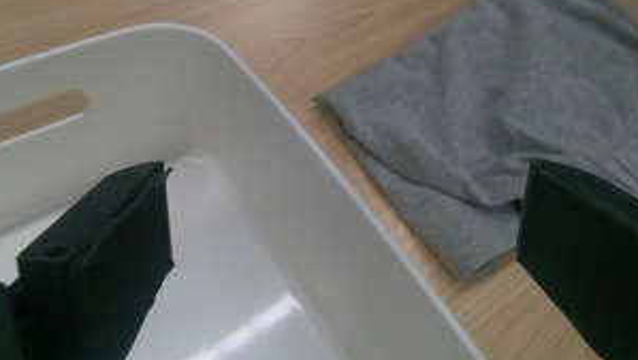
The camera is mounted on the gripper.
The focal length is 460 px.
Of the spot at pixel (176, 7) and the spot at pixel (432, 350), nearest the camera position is the spot at pixel (432, 350).
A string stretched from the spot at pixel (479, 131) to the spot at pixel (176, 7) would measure 0.248 m.
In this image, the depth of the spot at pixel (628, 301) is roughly 0.072 m.
